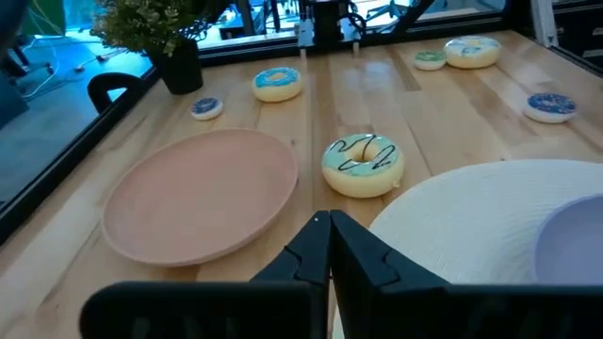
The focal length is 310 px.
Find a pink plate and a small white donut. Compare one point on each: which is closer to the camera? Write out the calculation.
Pink plate: at (198, 199), depth ≈ 32.3 cm
Small white donut: at (472, 51), depth ≈ 48.3 cm
Comparison: 32.3 < 48.3
Closer: pink plate
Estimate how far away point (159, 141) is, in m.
0.446
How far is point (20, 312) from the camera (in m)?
0.250
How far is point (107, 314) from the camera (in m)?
0.036
